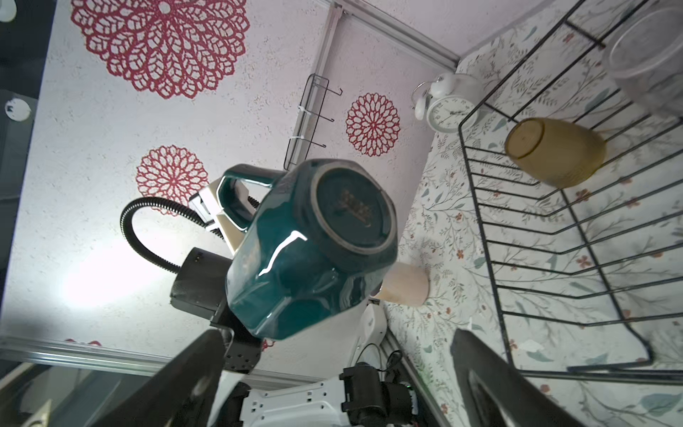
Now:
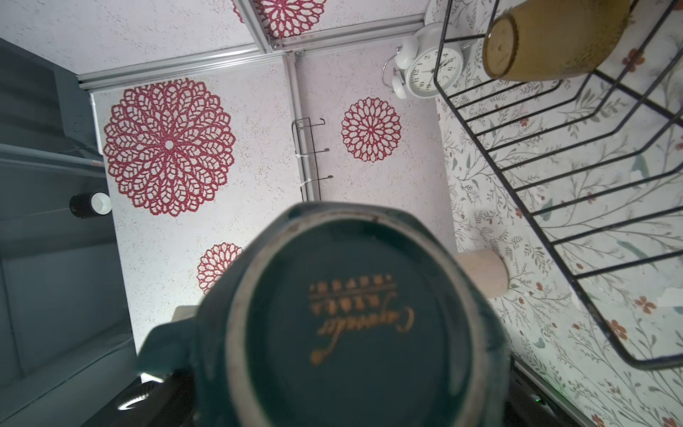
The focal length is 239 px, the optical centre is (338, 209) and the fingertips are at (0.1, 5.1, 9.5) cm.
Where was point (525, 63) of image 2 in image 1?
[534, 161]
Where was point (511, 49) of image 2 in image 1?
[533, 145]
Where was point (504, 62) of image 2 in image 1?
[522, 150]
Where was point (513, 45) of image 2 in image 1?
[535, 144]
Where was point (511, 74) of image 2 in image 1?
[520, 161]
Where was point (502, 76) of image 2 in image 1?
[514, 158]
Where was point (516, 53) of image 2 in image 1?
[534, 150]
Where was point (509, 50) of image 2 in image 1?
[530, 145]
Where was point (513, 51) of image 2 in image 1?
[533, 148]
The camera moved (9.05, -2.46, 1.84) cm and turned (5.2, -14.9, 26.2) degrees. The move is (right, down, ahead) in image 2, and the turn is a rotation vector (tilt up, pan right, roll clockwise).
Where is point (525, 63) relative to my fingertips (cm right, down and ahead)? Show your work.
Match in image 1: (534, 161)
Lens distortion: small
With the camera's turn undone = (534, 161) rotated by (-5.2, 14.9, -26.2) degrees = (603, 55)
Disparity in x = 603 - 525 = 78 px
Pixels from centre = 603 - 338 = 265 px
Depth = (focal length * move right - pixels from centre * move ahead) / disparity = (239 * 9.05 - 265 * 1.84) / 78 = (2162.95 - 487.6) / 78 = 1675.35 / 78 = 21.5 cm
Right of the camera ~ 16.9 cm
Down from the camera ~ -12.3 cm
Offset = (right, down, depth) - fingertips = (16.9, -12.3, 21.5) - (0.1, 5.1, 9.5) = (16.8, -17.4, 12.0) cm
Would the fingertips close on that exact spot? no
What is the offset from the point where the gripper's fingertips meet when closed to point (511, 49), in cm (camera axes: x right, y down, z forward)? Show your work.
Match in image 1: (533, 145)
Lens distortion: small
With the camera's turn undone = (533, 145) rotated by (-5.2, 14.9, -26.2) degrees = (590, 40)
Disparity in x = 590 - 511 = 79 px
Pixels from centre = 590 - 338 = 252 px
Depth = (focal length * move right - pixels from centre * move ahead) / disparity = (239 * 9.05 - 252 * 1.84) / 79 = (2162.95 - 463.68) / 79 = 1699.27 / 79 = 21.5 cm
Right of the camera ~ 15.6 cm
Down from the camera ~ -13.5 cm
Offset = (right, down, depth) - fingertips = (15.6, -13.5, 21.5) - (0.1, 5.1, 9.5) = (15.5, -18.6, 12.0) cm
Would the fingertips close on that exact spot? no
